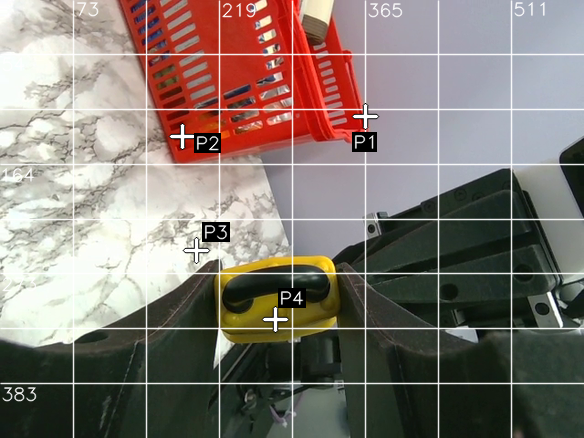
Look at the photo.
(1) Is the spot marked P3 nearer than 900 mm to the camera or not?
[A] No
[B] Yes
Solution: B
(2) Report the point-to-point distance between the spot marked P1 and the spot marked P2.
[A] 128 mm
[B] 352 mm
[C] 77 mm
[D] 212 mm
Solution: B
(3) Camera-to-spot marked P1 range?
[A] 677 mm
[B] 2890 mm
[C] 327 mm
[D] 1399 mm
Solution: A
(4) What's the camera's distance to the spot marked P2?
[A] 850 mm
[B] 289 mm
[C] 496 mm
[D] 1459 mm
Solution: C
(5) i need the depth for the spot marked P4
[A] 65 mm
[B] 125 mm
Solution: B
